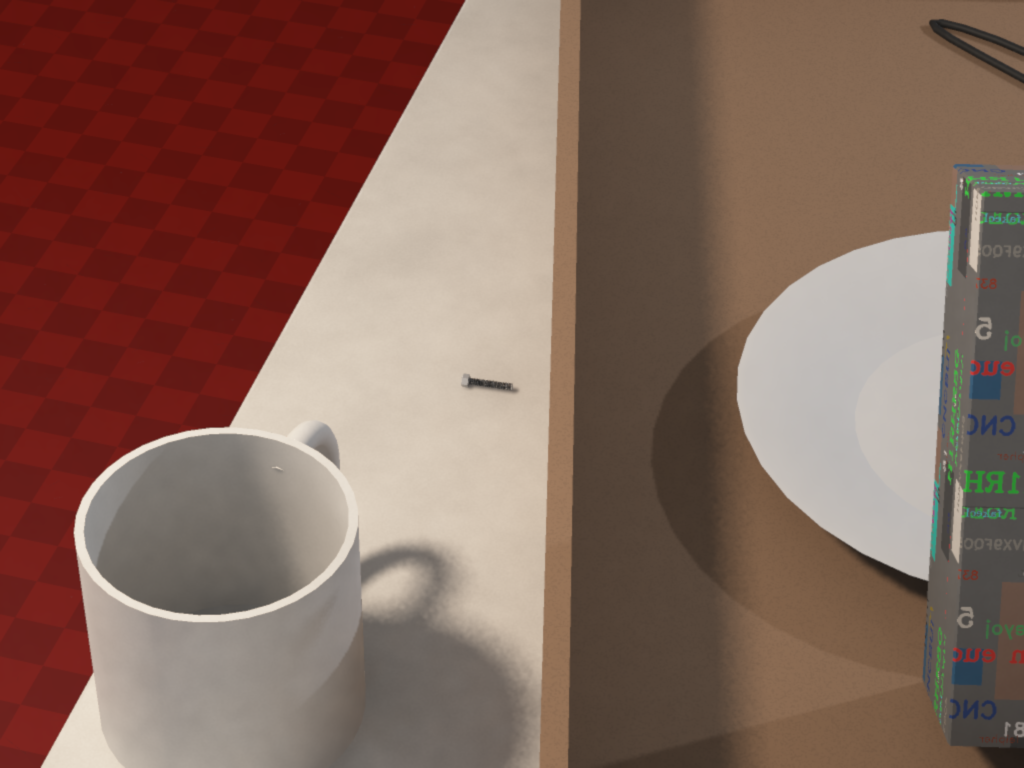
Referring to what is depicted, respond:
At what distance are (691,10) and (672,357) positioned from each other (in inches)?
10.17

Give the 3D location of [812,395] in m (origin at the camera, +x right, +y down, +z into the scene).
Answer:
(0.116, 0.004, 0.986)

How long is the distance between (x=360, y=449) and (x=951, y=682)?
264mm

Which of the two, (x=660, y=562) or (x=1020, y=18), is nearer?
(x=660, y=562)

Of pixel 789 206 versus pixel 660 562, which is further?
pixel 789 206

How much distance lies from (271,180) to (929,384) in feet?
4.458

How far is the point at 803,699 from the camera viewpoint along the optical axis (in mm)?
880

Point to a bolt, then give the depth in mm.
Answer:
(484, 383), 1006 mm

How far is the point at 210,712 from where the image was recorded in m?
0.818

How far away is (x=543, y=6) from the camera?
1223 millimetres

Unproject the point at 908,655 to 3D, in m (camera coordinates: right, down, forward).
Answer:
(0.139, 0.095, 0.896)

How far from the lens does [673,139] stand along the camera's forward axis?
1.134m

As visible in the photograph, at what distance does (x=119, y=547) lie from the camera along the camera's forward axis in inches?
33.98

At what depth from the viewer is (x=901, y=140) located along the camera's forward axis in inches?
44.69

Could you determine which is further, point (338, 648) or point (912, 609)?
point (912, 609)

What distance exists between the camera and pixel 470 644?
902mm

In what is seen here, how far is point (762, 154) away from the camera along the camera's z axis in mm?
1126

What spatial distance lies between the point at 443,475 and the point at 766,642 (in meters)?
0.146
